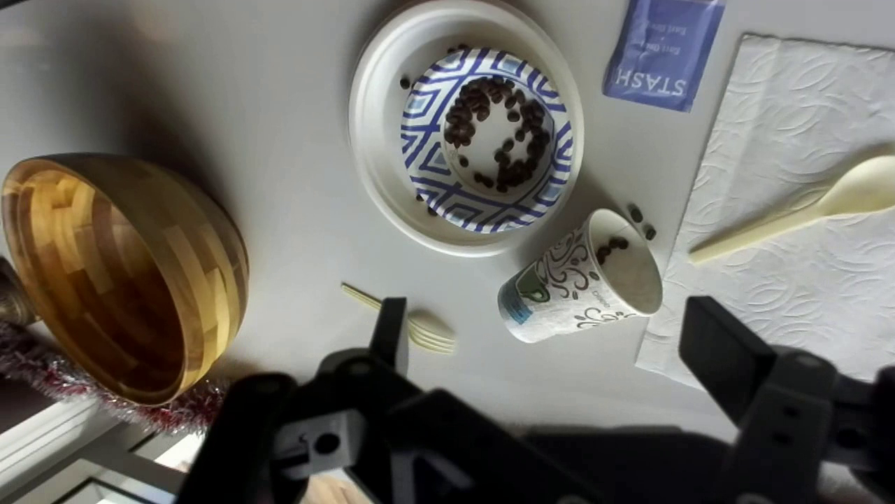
Q: Moving sideways at a steady speed, the cup would exit the picture slowest by heading which way, left or right?
A: Left
Q: Which direction, left or right, would a camera pan that heads toward the cup?
A: Right
Q: Which side should I shove the wooden bowl at pixel (x=129, y=249) from, left or right, so it slides out of the frame across the closer side edge?
A: Right
Q: When sorting by increasing size, is it an error if the cup comes later than the wooden bowl at pixel (x=129, y=249)?
A: Yes
Q: If the cup were tagged 'large' and the wooden bowl at pixel (x=129, y=249) tagged 'small', would the tags be wrong?
A: Yes
Q: To remove the wooden bowl at pixel (x=129, y=249) from the shot by discarding one half, right or left, which half goes?
A: Left
